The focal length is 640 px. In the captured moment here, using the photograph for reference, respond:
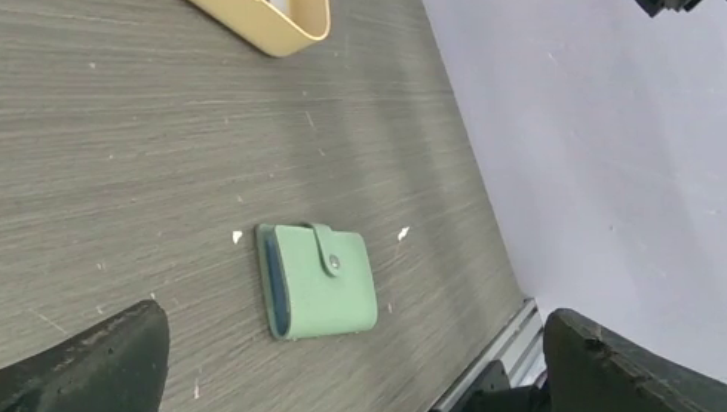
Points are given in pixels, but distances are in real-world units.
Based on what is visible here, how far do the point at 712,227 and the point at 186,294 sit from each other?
26.21 inches

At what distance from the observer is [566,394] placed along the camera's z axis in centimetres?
12.8

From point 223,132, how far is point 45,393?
13.69 inches

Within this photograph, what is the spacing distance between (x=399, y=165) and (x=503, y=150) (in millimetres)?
268

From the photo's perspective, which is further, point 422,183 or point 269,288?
point 422,183

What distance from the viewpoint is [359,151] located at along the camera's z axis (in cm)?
58.1

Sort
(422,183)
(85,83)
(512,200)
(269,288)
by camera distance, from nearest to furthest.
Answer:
(85,83) → (269,288) → (422,183) → (512,200)

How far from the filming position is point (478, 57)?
0.86 meters

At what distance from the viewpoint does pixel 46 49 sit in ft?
1.07

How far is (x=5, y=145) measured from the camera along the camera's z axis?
0.29m

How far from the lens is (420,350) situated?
571 millimetres

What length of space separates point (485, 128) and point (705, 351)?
40.1cm

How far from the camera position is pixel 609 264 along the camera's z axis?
834mm

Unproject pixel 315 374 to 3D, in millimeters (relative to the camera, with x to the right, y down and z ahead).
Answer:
(-33, 116, 435)

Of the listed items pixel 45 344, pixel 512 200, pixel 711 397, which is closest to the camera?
pixel 711 397

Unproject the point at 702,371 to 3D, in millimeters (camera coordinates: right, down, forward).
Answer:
(433, 212, 806)

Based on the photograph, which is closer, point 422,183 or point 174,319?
point 174,319

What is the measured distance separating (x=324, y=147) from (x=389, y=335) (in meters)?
0.17

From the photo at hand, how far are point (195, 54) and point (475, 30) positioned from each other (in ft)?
1.71

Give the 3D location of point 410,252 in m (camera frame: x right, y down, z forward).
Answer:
(0.044, 0.045, 0.607)

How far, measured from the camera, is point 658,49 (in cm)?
76.7

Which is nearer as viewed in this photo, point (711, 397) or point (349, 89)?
point (711, 397)

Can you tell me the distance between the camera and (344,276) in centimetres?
46.2
